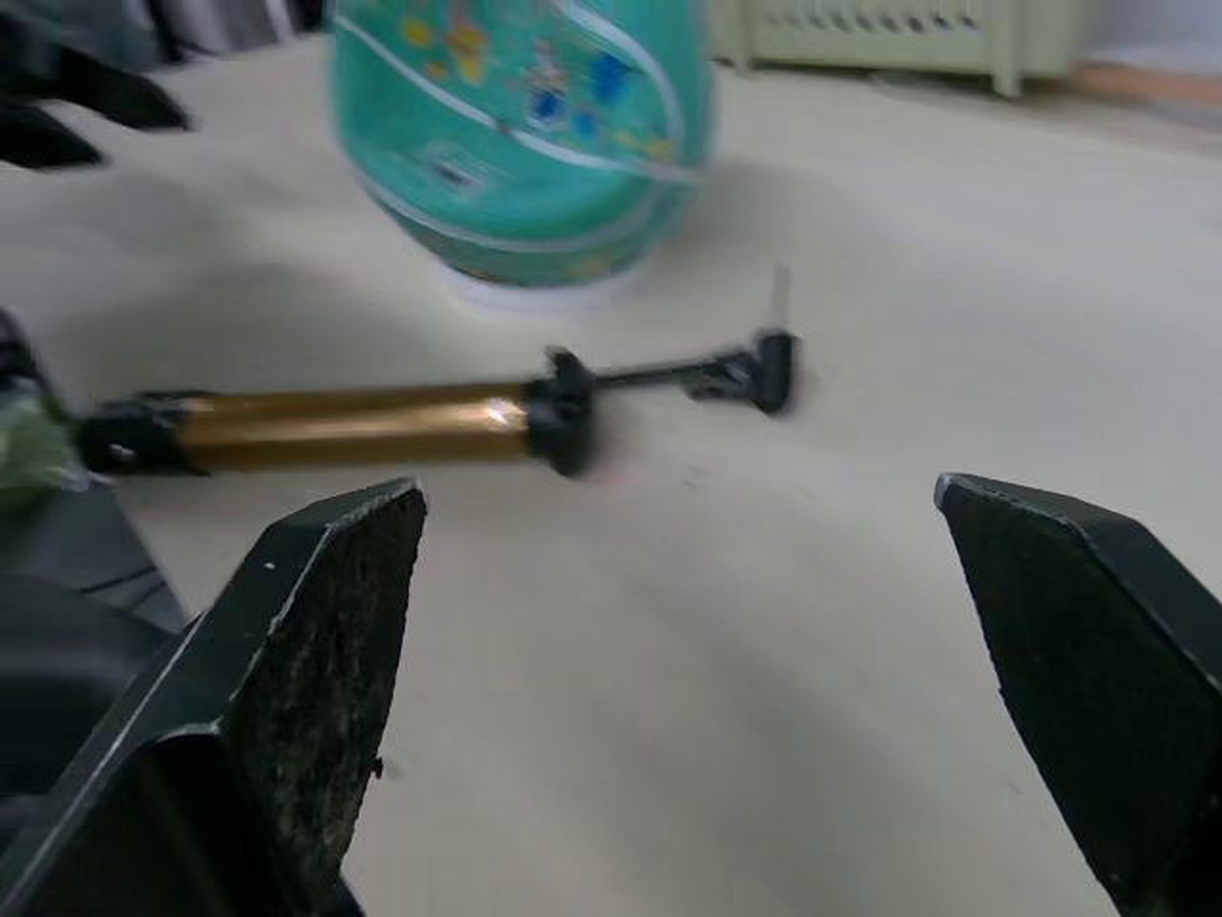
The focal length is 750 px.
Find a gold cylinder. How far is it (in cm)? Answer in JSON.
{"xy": [464, 421], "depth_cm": 26.7}
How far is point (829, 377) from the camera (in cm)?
30.5
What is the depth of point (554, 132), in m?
0.309
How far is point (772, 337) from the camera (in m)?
0.293
